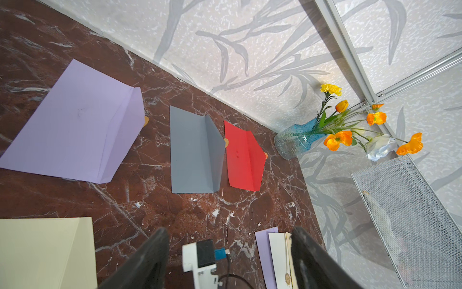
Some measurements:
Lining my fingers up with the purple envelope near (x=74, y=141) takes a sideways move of 25.8 cm to the left.
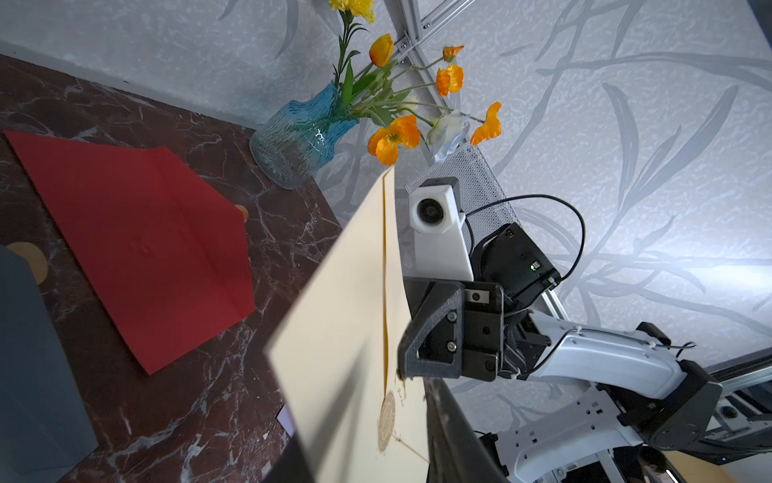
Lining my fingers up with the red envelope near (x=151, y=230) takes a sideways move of 24.5 cm to the left.
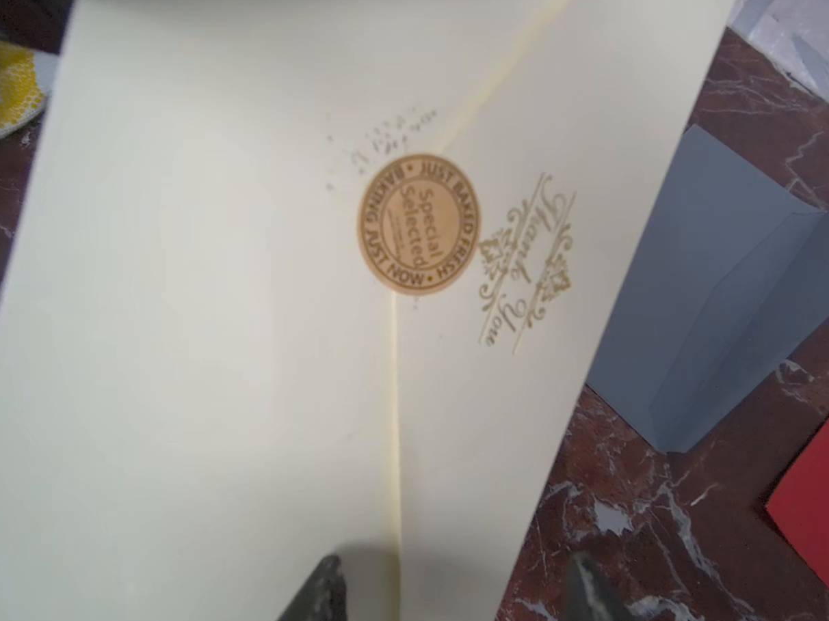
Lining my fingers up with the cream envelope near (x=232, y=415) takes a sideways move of 4.0 cm to the left.
